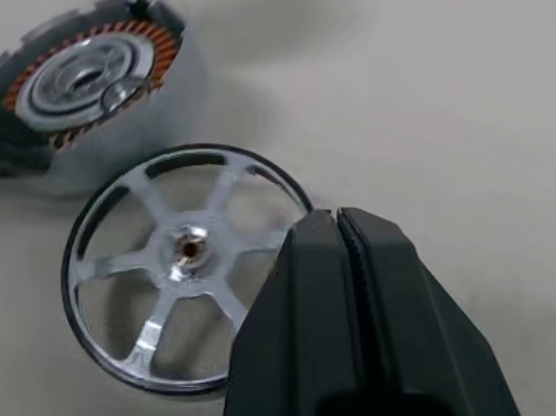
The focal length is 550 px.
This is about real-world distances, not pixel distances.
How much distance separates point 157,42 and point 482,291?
15.1 centimetres

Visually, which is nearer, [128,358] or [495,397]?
[495,397]

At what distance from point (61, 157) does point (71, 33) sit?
0.08 meters

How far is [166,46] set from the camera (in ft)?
0.69

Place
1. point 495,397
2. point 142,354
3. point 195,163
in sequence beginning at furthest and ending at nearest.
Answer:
point 195,163, point 142,354, point 495,397

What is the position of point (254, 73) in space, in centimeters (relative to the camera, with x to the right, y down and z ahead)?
(-0.9, -5.4, 21.6)

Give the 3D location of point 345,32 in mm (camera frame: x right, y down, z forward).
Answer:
(28, -72, 219)

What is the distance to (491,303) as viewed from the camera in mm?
141

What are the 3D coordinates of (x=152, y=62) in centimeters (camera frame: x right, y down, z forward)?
(-4.8, -5.6, 20.4)

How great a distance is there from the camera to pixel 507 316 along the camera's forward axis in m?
0.14

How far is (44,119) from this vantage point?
200mm

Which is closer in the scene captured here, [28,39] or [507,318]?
[507,318]

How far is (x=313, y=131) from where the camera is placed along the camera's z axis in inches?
7.35

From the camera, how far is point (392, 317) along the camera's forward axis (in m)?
0.07

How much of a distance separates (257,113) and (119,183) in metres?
0.06

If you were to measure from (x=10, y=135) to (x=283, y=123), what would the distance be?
9.2 centimetres

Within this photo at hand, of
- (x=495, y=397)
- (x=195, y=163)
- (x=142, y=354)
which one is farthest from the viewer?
(x=195, y=163)

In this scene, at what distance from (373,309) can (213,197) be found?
0.319 ft

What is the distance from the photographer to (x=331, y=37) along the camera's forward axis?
0.717 ft

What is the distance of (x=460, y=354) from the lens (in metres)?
0.07

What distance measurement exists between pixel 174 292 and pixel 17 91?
0.13 m

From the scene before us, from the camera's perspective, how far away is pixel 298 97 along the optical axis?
0.660 feet

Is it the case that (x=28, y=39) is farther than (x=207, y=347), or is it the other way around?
(x=28, y=39)
